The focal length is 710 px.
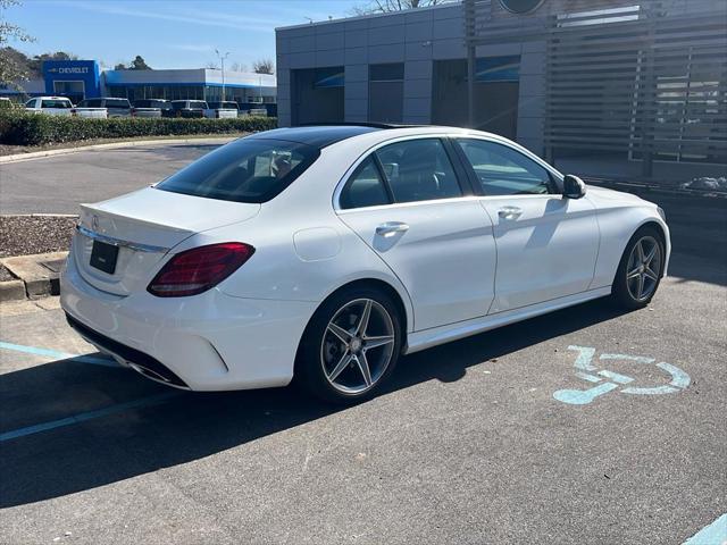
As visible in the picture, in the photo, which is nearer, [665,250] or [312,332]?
[312,332]

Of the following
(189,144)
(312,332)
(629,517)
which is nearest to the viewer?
(629,517)

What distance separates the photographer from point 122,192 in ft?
47.4

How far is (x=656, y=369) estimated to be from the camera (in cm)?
496

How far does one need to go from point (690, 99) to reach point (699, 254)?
895 centimetres

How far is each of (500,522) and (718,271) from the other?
6.14 meters

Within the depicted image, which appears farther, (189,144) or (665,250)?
(189,144)

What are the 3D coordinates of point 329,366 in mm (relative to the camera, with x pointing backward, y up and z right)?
(-4246, -563, -201)

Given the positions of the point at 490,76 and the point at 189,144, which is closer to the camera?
the point at 490,76

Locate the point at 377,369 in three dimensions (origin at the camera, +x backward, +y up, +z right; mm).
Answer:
(-4473, -614, 90)

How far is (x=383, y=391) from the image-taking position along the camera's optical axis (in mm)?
4609

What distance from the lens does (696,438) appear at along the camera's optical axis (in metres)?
3.94

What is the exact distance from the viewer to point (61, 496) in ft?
11.0

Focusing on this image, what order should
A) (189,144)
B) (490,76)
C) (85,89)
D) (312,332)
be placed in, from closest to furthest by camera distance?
1. (312,332)
2. (490,76)
3. (189,144)
4. (85,89)

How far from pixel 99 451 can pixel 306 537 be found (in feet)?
4.63

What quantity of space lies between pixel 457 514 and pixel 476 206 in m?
2.36

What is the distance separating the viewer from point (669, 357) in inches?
205

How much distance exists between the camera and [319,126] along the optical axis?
5215 millimetres

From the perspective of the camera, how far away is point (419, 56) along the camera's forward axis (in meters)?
26.7

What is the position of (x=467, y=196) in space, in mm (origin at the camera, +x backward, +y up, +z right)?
(-4930, 527, 725)

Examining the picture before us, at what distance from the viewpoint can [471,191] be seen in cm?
498

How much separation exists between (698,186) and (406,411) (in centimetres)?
1294

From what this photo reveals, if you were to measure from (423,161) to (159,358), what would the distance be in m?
2.22
